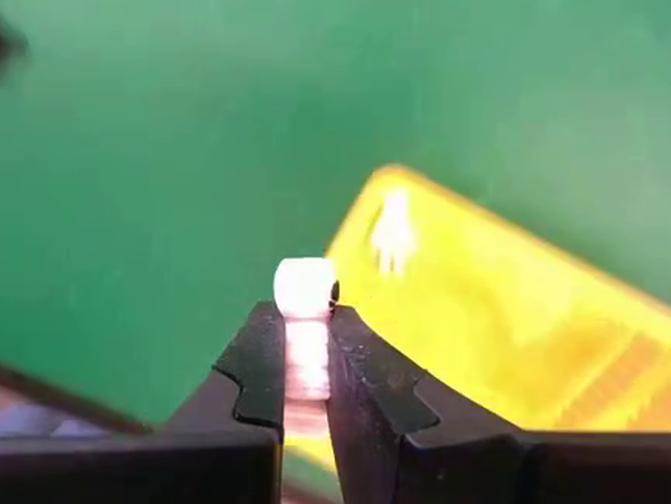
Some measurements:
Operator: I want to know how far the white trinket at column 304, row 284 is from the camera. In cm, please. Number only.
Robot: 10.4
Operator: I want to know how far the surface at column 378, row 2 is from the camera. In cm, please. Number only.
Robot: 19.4
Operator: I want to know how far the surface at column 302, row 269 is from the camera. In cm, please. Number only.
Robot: 10.7
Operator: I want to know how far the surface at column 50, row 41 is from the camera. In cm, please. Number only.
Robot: 20.0
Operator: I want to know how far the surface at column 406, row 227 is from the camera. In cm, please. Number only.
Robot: 22.5
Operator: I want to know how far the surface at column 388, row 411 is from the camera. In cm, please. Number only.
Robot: 6.6
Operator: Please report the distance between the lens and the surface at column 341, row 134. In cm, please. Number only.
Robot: 21.2
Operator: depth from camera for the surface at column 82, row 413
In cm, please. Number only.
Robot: 27.5
